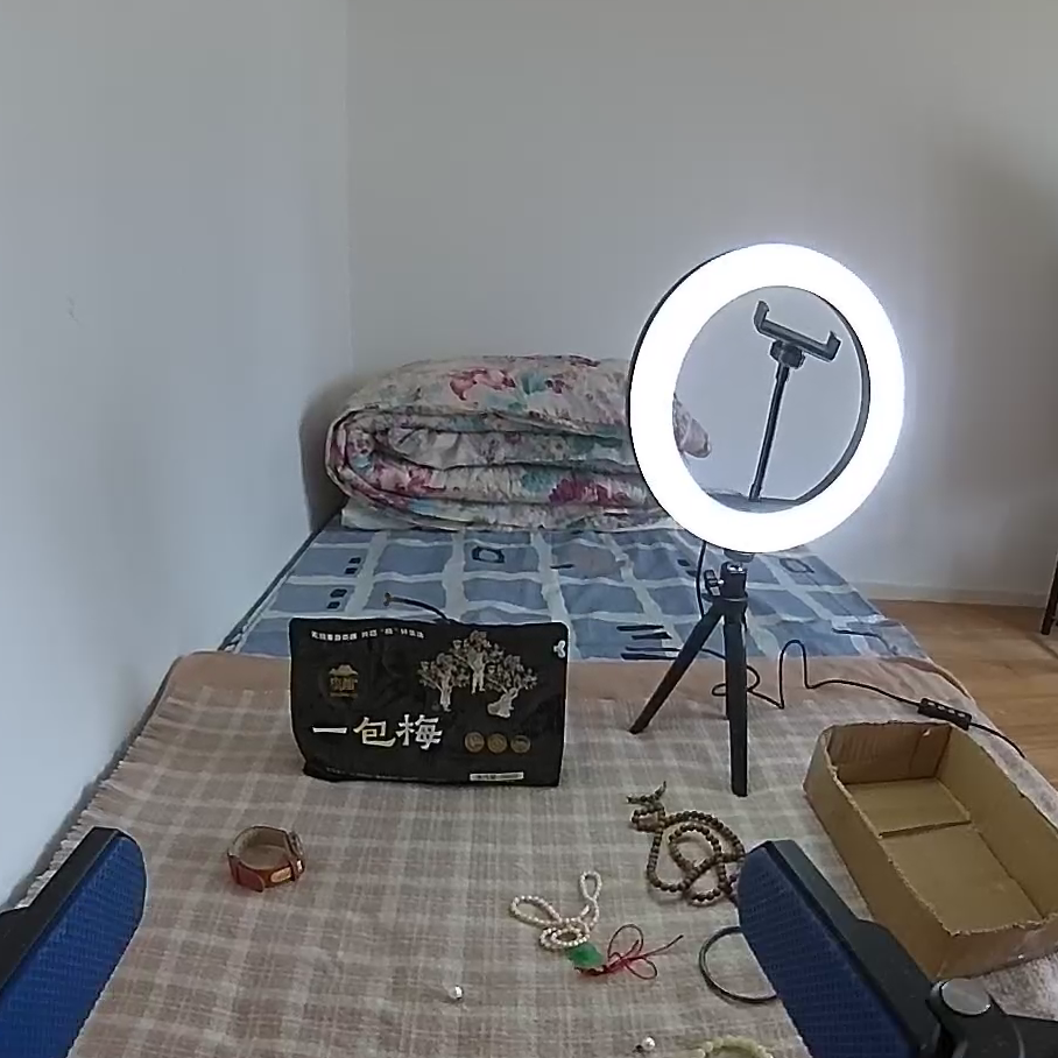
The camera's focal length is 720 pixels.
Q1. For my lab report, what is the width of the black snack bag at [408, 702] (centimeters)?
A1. around 14.2 cm

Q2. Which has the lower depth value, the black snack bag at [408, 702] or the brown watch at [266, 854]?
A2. the brown watch

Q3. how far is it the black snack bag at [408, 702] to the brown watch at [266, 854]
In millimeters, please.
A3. around 179 mm

